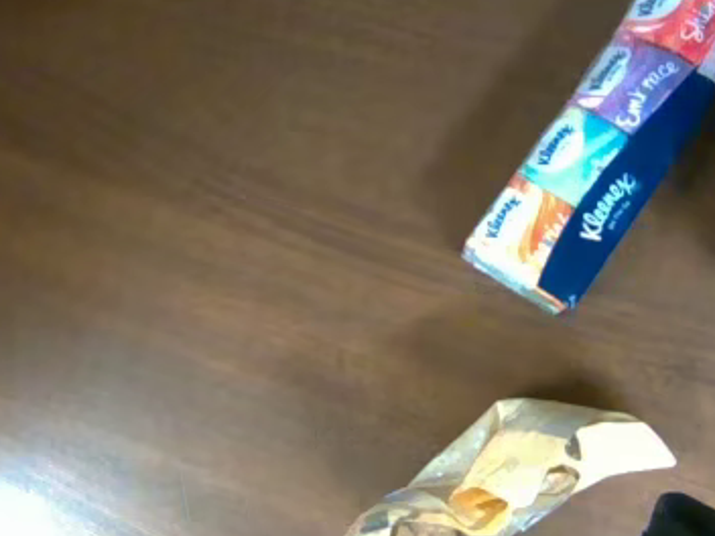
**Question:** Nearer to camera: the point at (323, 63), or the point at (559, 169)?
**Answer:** the point at (559, 169)

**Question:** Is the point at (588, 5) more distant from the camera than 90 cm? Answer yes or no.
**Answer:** no

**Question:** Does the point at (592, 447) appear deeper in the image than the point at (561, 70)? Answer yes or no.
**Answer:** no

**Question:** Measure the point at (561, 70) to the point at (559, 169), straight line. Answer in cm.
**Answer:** around 11.2 cm

